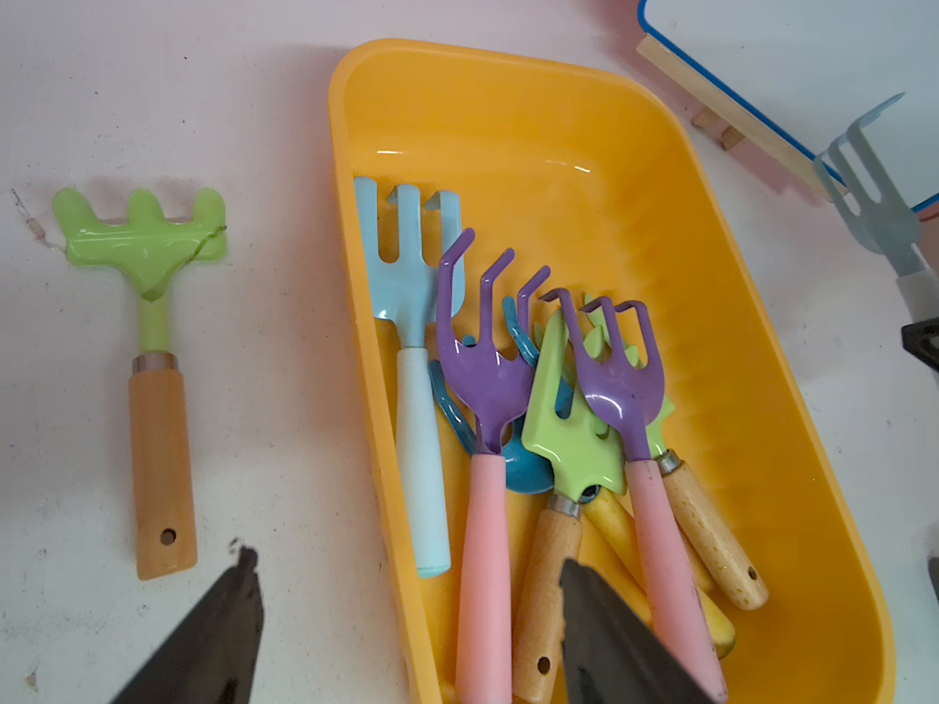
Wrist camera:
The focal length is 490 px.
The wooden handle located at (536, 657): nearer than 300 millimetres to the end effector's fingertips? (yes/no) yes
